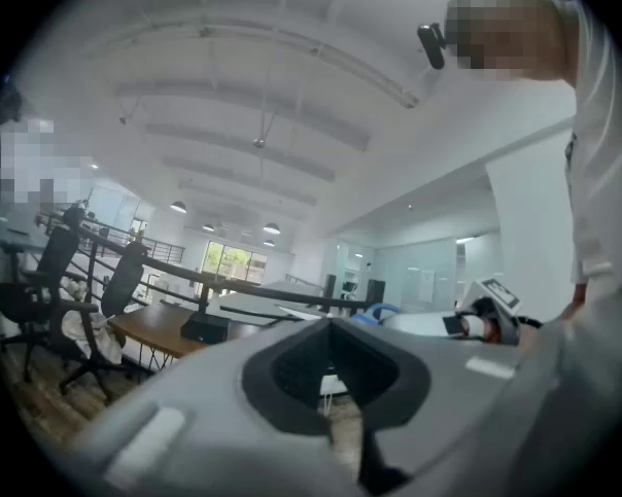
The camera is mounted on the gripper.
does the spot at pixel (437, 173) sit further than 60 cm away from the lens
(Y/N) Y
